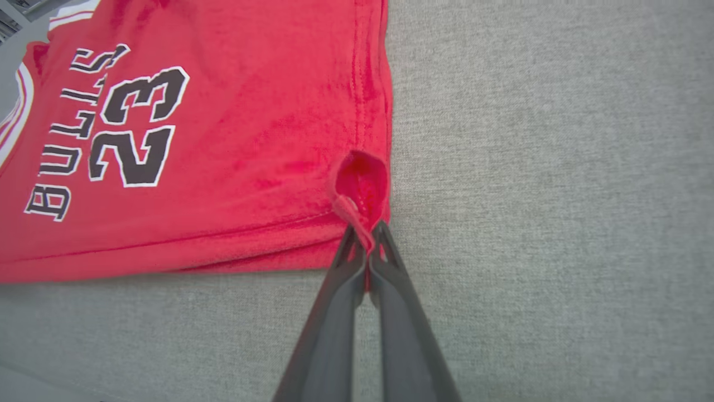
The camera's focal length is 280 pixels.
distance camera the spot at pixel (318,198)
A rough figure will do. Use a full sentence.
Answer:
Looking through the camera, the spot at pixel (318,198) is about 6 in away.
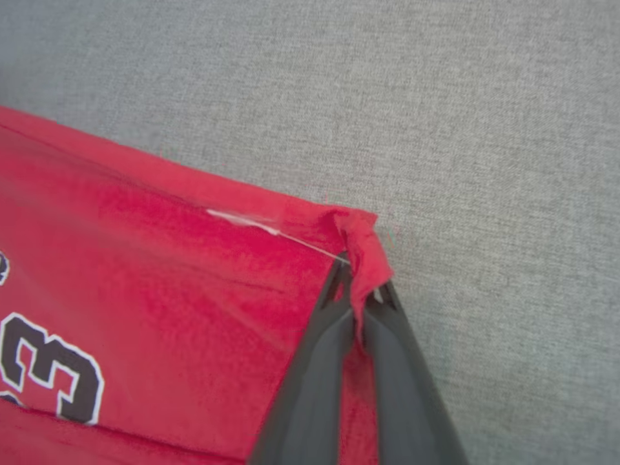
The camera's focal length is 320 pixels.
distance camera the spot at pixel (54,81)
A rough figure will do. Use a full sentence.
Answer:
Looking through the camera, the spot at pixel (54,81) is about 8 in away.
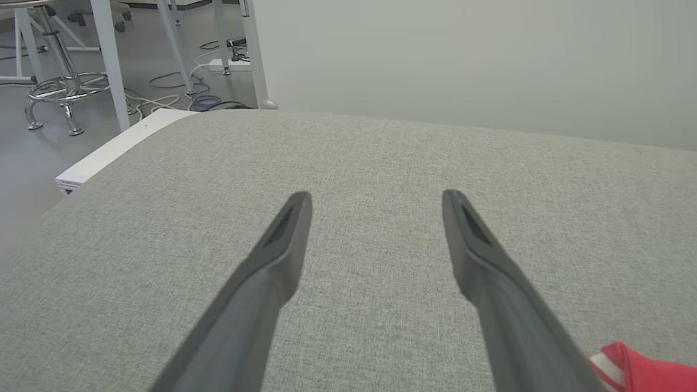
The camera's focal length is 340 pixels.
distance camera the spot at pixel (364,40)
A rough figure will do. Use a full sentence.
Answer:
Looking through the camera, the spot at pixel (364,40) is about 25 in away.
